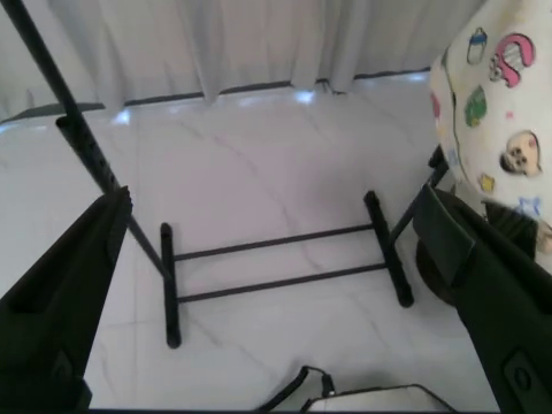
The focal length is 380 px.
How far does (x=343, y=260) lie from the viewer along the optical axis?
122.3 centimetres

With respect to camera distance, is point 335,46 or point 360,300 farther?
point 335,46

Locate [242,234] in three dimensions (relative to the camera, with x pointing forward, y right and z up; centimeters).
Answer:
(125.0, -11.5, -9.1)

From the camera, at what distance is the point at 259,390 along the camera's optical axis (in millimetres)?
1015

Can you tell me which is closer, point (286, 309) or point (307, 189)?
point (286, 309)

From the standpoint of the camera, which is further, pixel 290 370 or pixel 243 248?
pixel 243 248

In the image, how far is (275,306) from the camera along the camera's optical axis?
1.13m

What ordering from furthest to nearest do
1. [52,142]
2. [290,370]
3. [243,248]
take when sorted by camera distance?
[52,142] → [243,248] → [290,370]

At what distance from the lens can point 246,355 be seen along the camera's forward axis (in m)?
1.06

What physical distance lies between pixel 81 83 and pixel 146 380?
1094 mm

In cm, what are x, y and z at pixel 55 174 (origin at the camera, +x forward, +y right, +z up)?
(132.5, -82.3, 12.3)

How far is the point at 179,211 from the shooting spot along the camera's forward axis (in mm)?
1279

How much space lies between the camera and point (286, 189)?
134.5cm

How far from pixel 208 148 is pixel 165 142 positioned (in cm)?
17.7

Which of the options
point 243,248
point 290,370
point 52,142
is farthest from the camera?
point 52,142

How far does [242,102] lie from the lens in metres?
1.54

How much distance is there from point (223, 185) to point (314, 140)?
1.313 feet

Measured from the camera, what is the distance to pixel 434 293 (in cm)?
118.3

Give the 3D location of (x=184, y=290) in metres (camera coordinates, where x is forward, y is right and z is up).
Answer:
(1.141, -0.285, -0.260)

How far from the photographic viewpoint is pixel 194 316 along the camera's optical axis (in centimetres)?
110.2

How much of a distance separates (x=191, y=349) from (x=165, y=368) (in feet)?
0.29

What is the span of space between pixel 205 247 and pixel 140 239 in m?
0.36

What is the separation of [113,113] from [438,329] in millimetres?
1393
